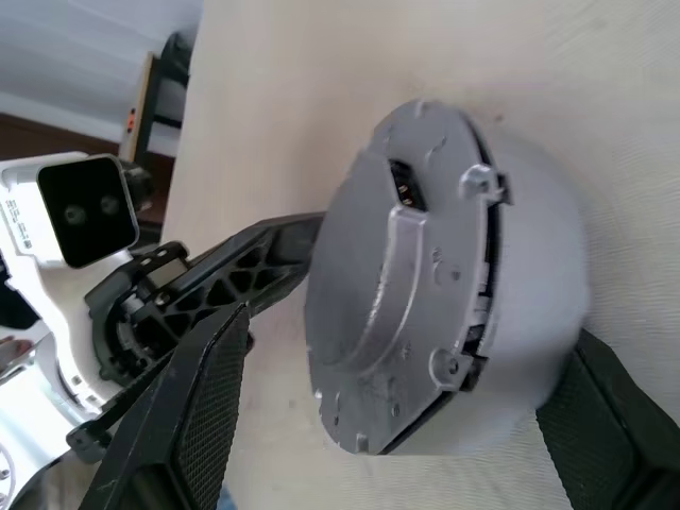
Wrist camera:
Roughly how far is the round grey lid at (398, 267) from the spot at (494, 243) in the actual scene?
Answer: 2.0 centimetres
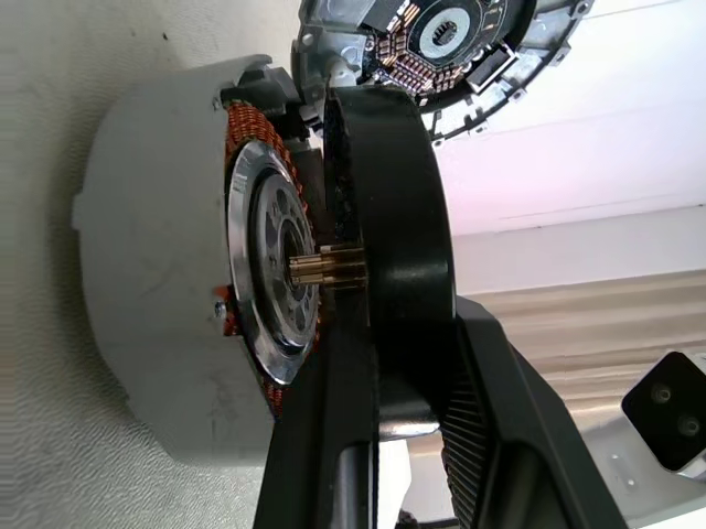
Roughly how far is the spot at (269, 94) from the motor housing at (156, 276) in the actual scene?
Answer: 6.6 centimetres
